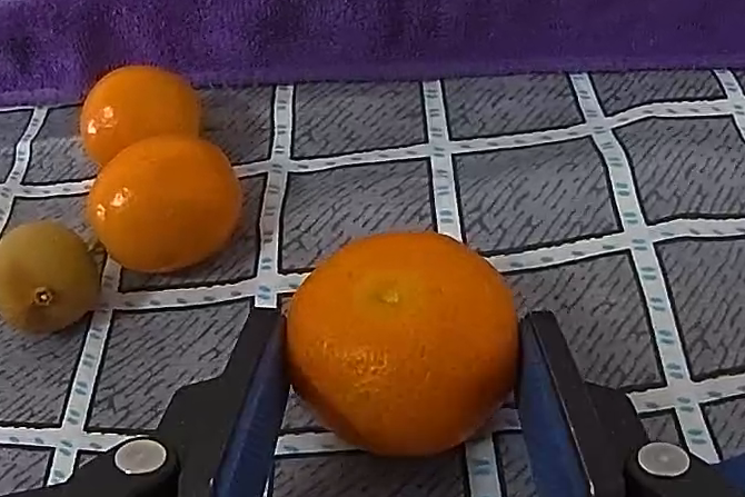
(1) Edge to edge, how wide is the orange at column 404, row 328 (inches)? Just the number.
Solution: 1.5
(2) What's the range from the camera to the orange at column 404, row 328 (inches)? Just the number.
Solution: 4.0
